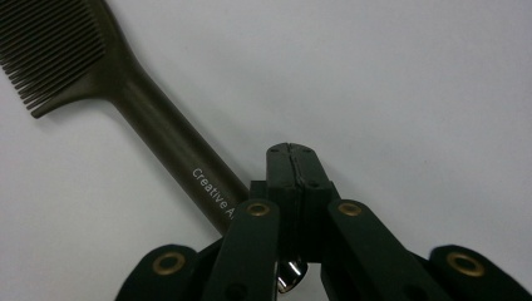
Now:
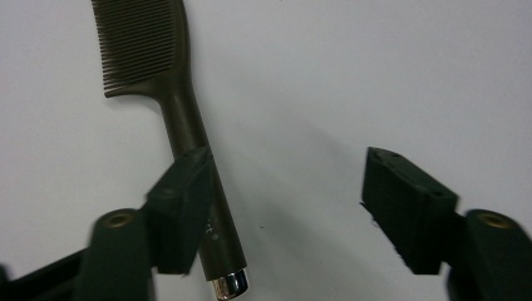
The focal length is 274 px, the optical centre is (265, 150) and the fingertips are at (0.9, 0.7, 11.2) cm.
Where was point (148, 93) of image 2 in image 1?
[89, 93]
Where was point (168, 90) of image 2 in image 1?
[116, 79]
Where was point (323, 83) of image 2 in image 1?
[318, 71]
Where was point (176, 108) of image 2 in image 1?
[135, 96]
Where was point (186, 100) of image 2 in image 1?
[142, 84]
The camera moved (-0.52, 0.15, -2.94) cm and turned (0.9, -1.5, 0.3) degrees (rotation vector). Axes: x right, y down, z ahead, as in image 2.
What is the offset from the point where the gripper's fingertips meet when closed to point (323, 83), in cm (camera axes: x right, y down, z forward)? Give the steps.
Match in image 1: (318, 71)
Lens distortion: small
With the camera's turn undone = (318, 71) rotated by (-0.9, 1.5, -0.3) degrees = (325, 75)
Parallax in y = 75 − 83 = -8 px, too small to triangulate
Estimated depth ≈ 17.0 cm
Right of the camera = (x − centre x) × depth ÷ focal length = (323 − 265) × 17.0 ÷ 274 = 3.6 cm
Down from the camera = (y − centre y) × depth ÷ focal length = (83 − 150) × 17.0 ÷ 274 = -4.2 cm
Offset = (right, down, depth) − fingertips = (3.6, -4.2, 17.0) − (0.9, 0.7, 11.2) = (2.7, -4.9, 5.8) cm
Would the fingertips close on that exact spot? no
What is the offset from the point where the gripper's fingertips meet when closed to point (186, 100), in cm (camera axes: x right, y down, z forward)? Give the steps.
Match in image 1: (142, 84)
Lens distortion: small
With the camera's turn undone = (142, 84) rotated by (-0.9, 1.5, -0.3) degrees = (151, 90)
Parallax in x = 151 − 186 = -35 px
Pixels from centre = 151 − 265 = -114 px
Depth = (focal length × move right − pixels from centre × move ahead) ÷ parallax = (274 × (-0.52) − (-114) × (-2.94)) ÷ (-35) = (-142.48 − 335.16) ÷ (-35) = -477.64 ÷ (-35) = 13.6 cm
Right of the camera = (x − centre x) × depth ÷ focal length = (186 − 265) × 13.6 ÷ 274 = -3.9 cm
Down from the camera = (y − centre y) × depth ÷ focal length = (100 − 150) × 13.6 ÷ 274 = -2.5 cm
Offset = (right, down, depth) − fingertips = (-3.9, -2.5, 13.6) − (0.9, 0.7, 11.2) = (-4.8, -3.2, 2.4) cm
Would the fingertips close on that exact spot? no
